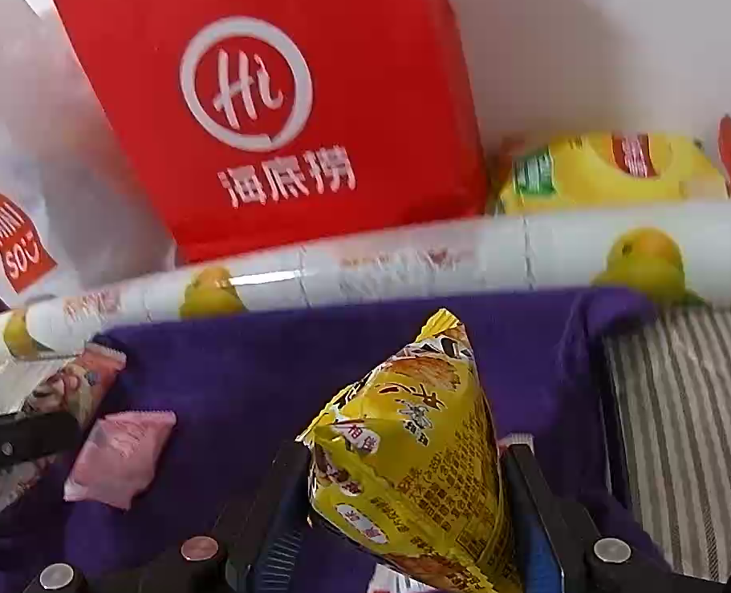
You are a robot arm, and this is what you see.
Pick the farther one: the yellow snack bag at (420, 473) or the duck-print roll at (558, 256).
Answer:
the duck-print roll
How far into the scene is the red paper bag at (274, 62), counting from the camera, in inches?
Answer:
9.8 in
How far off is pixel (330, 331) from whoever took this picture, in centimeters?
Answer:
27.4 cm
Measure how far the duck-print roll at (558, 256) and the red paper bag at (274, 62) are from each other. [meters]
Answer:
0.183 m
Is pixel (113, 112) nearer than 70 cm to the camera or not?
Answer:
yes
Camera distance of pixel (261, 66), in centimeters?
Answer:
25.0 cm
